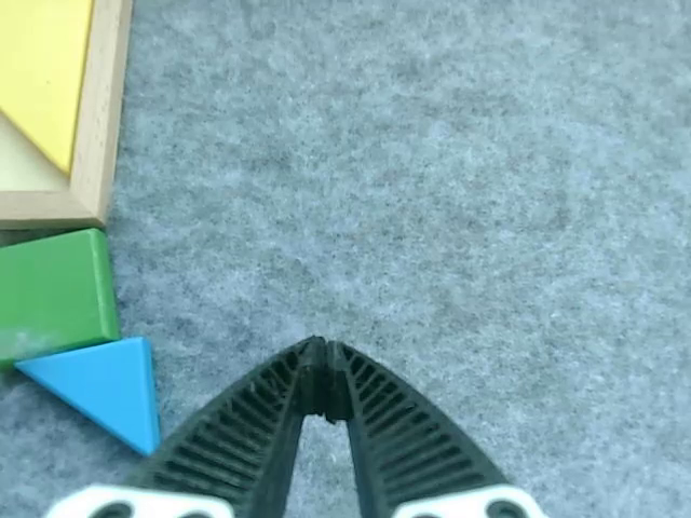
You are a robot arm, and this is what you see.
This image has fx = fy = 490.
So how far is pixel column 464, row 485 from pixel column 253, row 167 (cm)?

11.9 cm

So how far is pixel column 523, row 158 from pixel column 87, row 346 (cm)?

14.8 cm

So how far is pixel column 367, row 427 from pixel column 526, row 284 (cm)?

8.5 cm

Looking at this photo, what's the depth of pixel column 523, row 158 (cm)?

16.7 cm

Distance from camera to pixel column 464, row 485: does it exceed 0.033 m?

Yep

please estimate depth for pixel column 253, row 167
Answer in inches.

6.4 in

